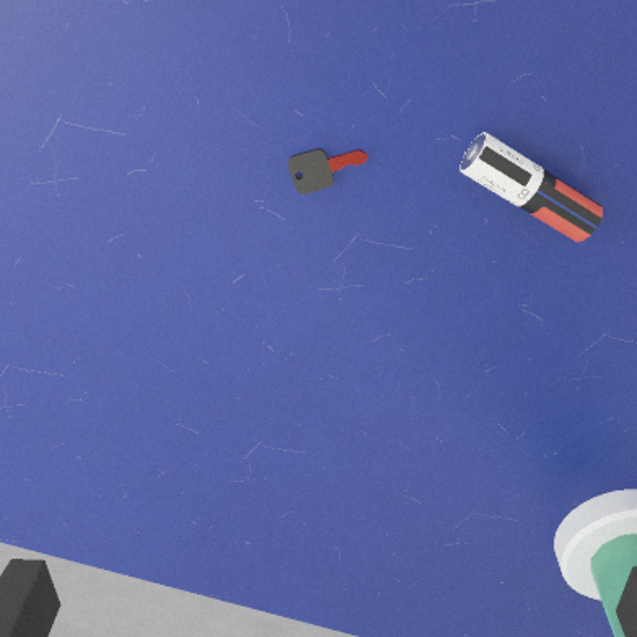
Compute the depth of the battery at (531, 188) in camera coordinates. A rough figure will do. -> 30 centimeters
Give the depth of pixel (294, 189) relative to the camera. A rough figure will do. -> 33 centimeters
the key at (320, 168) or pixel (181, 391) nearer to camera -> the key at (320, 168)
From this vantage point, how far off is pixel (395, 18)? A rough figure will do. -> 29 centimeters
What depth does the camera see pixel (87, 391) at? A rough figure will do. -> 40 centimeters
I'm trying to tell which is farther from the camera, pixel (636, 237) or pixel (632, 25). -> pixel (636, 237)
